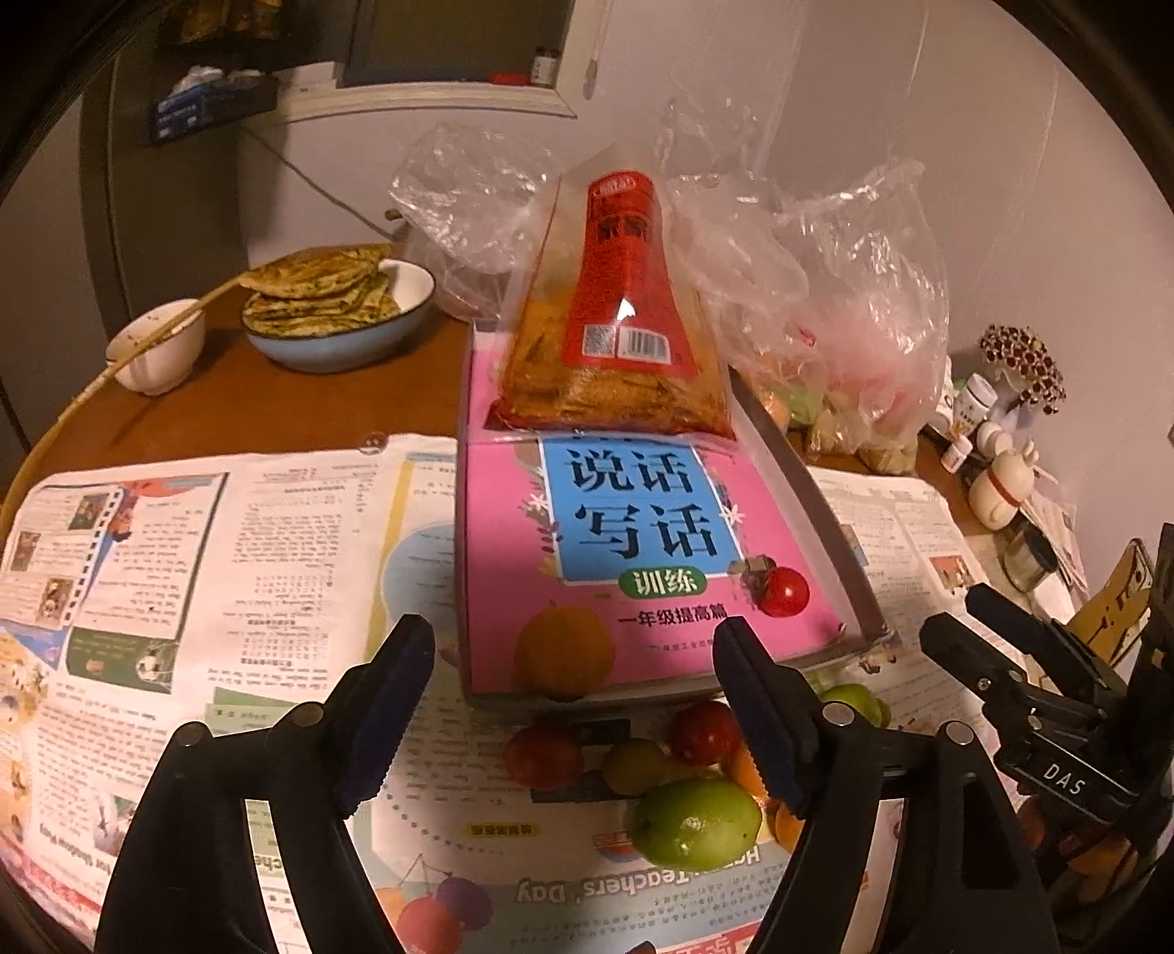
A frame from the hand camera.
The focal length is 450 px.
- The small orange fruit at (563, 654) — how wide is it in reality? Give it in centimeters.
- about 4.0 centimeters
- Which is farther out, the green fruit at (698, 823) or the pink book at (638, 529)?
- the pink book
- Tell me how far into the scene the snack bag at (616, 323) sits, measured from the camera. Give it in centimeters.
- about 27.9 centimeters
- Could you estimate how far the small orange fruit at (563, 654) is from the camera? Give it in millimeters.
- about 163 millimeters
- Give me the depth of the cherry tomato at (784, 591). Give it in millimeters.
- about 222 millimeters
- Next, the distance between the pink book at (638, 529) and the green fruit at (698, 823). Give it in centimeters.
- about 16.5 centimeters
